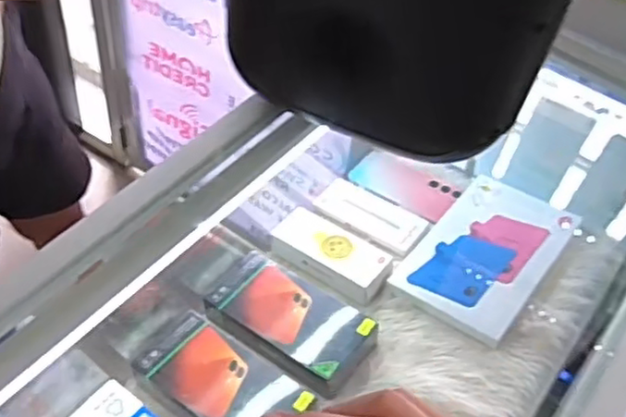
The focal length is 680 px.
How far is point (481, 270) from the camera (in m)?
0.827
